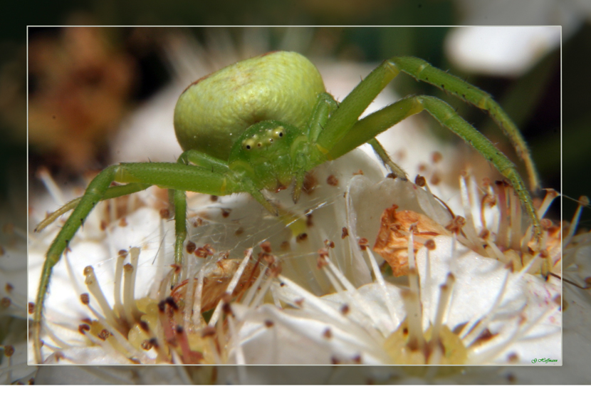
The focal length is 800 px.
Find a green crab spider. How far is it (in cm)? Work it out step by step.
Position in the image: (278, 141)
Edge pixels: (36, 230), (488, 95)
Size in the image = sqrt((488 - 36)**2 + (230 - 95)**2) = 472 px
Real size ~ 1.5 cm
Distance = focal length * real size / size in the image = 800 * 1.5 / 472 = 2.5 cm
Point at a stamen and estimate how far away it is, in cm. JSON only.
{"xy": [384, 284], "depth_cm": 2.2}
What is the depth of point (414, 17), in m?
0.029
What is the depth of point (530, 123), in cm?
3.0
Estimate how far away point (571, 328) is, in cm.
2.2
